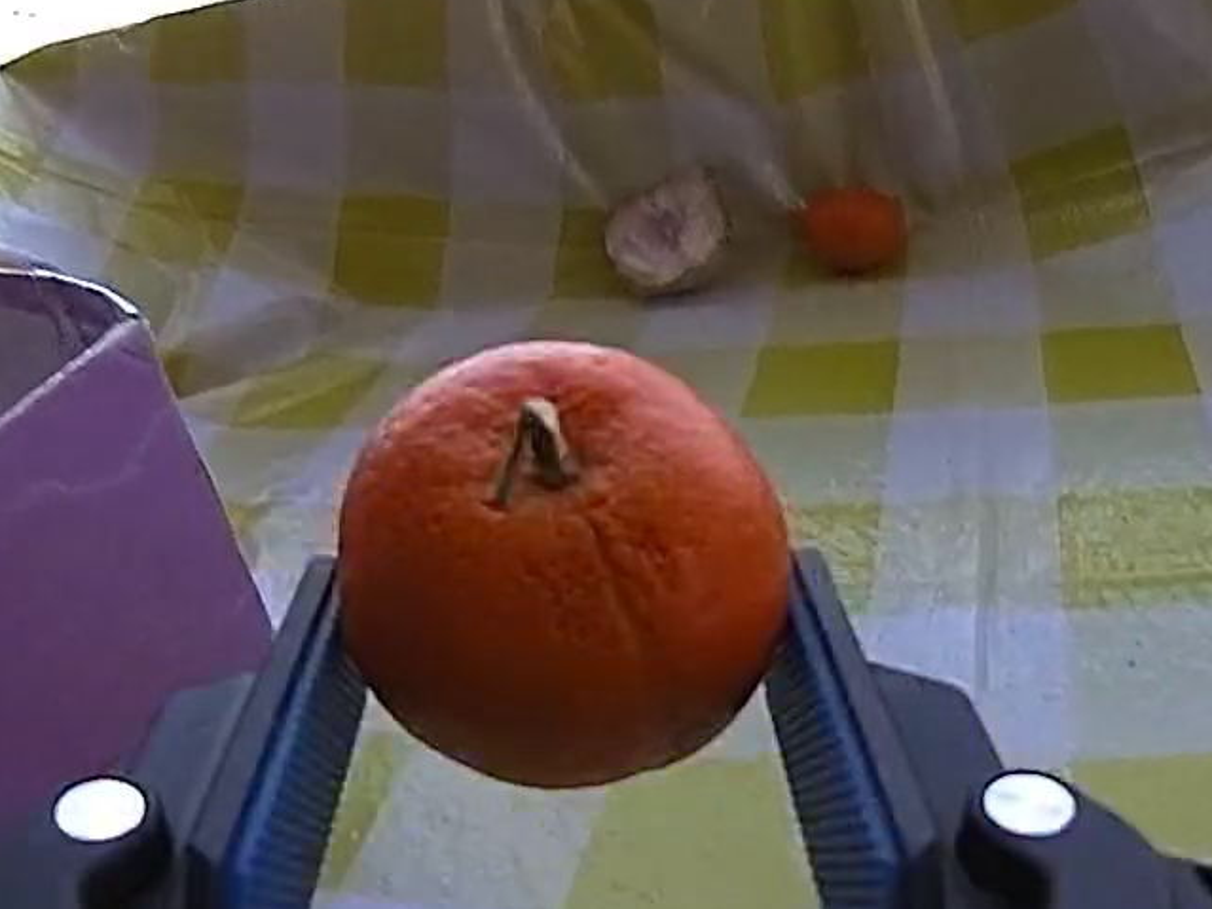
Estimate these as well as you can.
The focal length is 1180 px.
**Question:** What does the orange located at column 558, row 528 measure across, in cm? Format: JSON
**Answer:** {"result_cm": 4.2}

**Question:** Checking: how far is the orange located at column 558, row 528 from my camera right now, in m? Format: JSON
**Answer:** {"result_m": 0.099}

